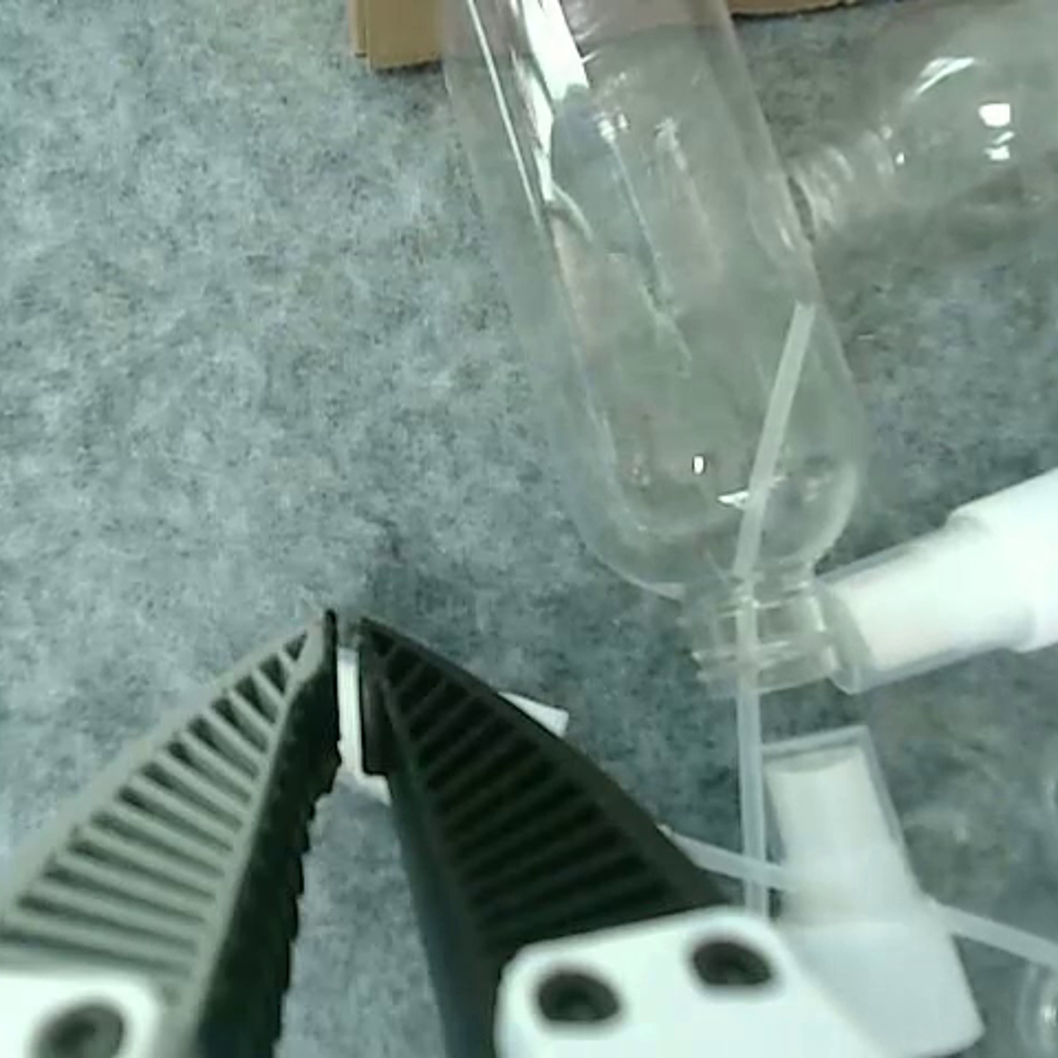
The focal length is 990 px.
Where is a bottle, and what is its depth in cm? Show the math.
Location: (697, 397)
Opposite edges: (533, 369), (816, 286)
Size in pixels = sqrt((816 - 533)^2 + (369 - 286)^2) = 295 px
Actual size ≈ 4.3 cm
Depth = focal length * actual size / size in pixels = 990 * 4.3 / 295 = 14.4 cm
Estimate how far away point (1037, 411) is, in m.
0.149
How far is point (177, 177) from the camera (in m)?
0.175
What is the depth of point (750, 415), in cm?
13.6
